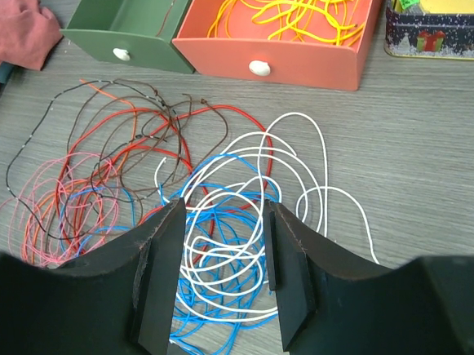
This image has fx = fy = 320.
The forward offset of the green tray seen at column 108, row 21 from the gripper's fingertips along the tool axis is 15 inches.
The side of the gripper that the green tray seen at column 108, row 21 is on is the left.
